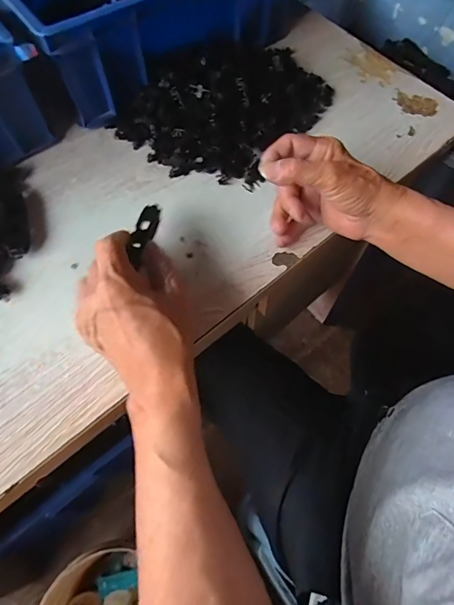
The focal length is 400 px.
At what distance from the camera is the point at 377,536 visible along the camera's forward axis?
0.354 meters

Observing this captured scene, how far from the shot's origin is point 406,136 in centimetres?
46.4

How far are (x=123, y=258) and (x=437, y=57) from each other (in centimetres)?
84.6

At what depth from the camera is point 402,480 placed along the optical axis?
340mm

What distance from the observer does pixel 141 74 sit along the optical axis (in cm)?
44.6

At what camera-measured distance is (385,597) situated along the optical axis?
1.112 ft

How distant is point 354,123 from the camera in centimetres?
46.7

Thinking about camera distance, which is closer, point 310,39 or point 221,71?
point 221,71

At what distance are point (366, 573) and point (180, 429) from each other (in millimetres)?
217

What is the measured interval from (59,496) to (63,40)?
698 mm

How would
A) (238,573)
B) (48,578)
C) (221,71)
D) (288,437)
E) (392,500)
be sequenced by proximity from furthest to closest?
1. (48,578)
2. (288,437)
3. (221,71)
4. (392,500)
5. (238,573)

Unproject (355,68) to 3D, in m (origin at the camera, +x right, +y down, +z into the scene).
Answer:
(0.181, -0.331, 0.512)

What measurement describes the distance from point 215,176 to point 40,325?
23.4 cm

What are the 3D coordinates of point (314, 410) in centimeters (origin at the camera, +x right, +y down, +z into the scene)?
(12.1, 14.2, 55.2)

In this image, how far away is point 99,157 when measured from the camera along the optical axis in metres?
0.456

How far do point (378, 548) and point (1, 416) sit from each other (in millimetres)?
333

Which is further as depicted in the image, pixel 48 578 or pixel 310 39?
pixel 48 578

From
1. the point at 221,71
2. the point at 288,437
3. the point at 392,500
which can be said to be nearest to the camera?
the point at 392,500

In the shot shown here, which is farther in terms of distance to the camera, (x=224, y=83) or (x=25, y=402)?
(x=224, y=83)

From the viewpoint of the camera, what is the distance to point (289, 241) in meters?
0.395

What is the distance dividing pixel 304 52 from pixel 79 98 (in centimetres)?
31.4

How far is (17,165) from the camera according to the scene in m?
0.441

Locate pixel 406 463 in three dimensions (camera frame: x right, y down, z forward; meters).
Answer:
(0.157, 0.137, 0.351)
